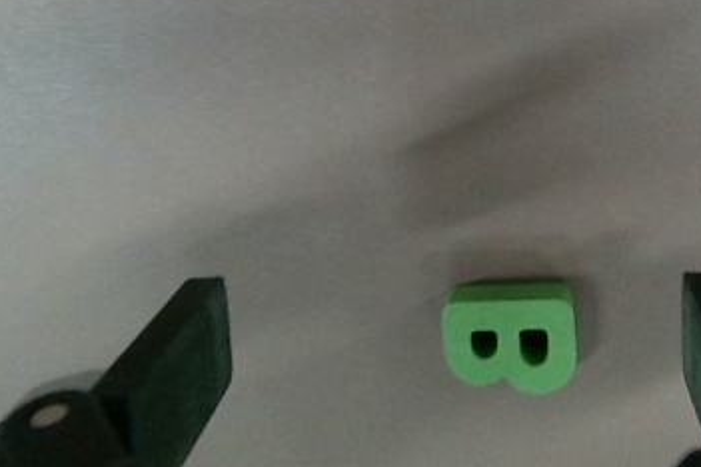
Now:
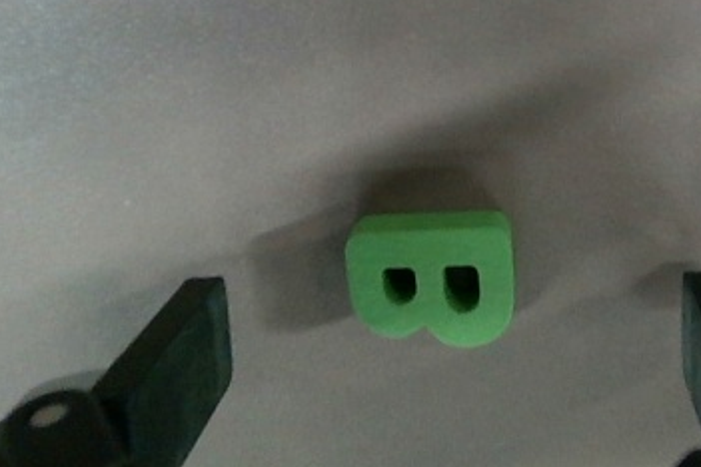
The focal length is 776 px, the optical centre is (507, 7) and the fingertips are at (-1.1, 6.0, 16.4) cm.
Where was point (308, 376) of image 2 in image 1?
[404, 413]
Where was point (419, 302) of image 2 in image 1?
[499, 357]
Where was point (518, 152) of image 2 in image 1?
[577, 233]
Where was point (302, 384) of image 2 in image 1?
[399, 419]
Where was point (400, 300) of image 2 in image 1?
[484, 355]
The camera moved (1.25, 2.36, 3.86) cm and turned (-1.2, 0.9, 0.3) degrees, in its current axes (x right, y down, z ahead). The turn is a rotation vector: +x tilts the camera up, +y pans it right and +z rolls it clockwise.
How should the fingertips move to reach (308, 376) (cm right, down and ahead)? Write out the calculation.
Match in image 1: (404, 413)
Lens distortion: small
Without the rotation = (404, 413) rotated by (1.2, -0.9, -0.3) degrees = (395, 394)
Disparity in x = 395 - 308 = 87 px
Pixels from centre = 395 - 507 = -112 px
Depth = (focal length * move right - pixels from centre * move ahead) / disparity = (776 * 1.25 - (-112) * 3.86) / 87 = (970 - (-432.32)) / 87 = 1402.32 / 87 = 16.1 cm
Right of the camera = (x - centre x) * depth / focal length = (308 - 507) * 16.1 / 776 = -4.1 cm
Down from the camera = (y - centre y) * depth / focal length = (376 - 7) * 16.1 / 776 = 7.7 cm
Offset = (right, down, depth) - fingertips = (-4.1, 7.7, 16.1) - (-1.1, 6.0, 16.4) = (-3.0, 1.7, -0.3) cm
Between the fingers? maybe
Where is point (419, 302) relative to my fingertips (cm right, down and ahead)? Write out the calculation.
Match in image 1: (499, 357)
Lens distortion: small
Without the rotation = (499, 357) rotated by (1.2, -0.9, -0.3) degrees = (489, 338)
Disparity in x = 489 - 419 = 70 px
Pixels from centre = 489 - 507 = -18 px
Depth = (focal length * move right - pixels from centre * move ahead) / disparity = (776 * 1.25 - (-18) * 3.86) / 70 = (970 - (-69.48)) / 70 = 1039.48 / 70 = 14.8 cm
Right of the camera = (x - centre x) * depth / focal length = (419 - 507) * 14.8 / 776 = -1.7 cm
Down from the camera = (y - centre y) * depth / focal length = (302 - 7) * 14.8 / 776 = 5.6 cm
Offset = (right, down, depth) - fingertips = (-1.7, 5.6, 14.8) - (-1.1, 6.0, 16.4) = (-0.6, -0.4, -1.6) cm
Between the fingers? yes
